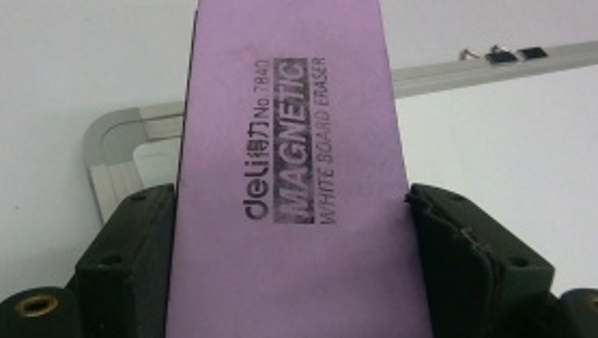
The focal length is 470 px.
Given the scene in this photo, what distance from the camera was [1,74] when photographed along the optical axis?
19.0 cm

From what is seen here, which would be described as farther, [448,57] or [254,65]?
[448,57]

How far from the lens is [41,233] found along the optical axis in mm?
154

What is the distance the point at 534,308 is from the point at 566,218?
0.166 metres

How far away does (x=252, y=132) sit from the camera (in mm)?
97

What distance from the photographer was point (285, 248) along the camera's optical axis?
8.6 cm

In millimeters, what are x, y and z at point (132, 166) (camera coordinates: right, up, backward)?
(-62, 1, -168)

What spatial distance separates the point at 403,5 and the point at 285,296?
26.1cm

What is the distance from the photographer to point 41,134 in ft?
0.586

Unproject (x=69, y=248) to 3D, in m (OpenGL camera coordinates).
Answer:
(-0.081, -0.028, -0.154)

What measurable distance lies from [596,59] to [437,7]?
3.85 inches

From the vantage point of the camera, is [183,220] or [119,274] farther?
[183,220]

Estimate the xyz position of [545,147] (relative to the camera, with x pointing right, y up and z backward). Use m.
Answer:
(0.119, 0.010, -0.243)

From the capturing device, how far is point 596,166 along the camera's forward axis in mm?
245

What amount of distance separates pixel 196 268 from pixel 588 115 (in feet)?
0.842

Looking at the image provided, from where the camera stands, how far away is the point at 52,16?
0.219 metres

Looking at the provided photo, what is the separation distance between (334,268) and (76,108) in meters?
0.152

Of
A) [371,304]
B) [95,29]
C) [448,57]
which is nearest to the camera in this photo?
[371,304]

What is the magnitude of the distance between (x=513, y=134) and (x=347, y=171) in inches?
6.91

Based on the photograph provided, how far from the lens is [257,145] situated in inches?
3.75

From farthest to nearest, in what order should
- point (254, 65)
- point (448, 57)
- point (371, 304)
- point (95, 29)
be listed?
point (448, 57)
point (95, 29)
point (254, 65)
point (371, 304)

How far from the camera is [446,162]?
217 millimetres

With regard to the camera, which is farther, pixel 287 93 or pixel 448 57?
pixel 448 57
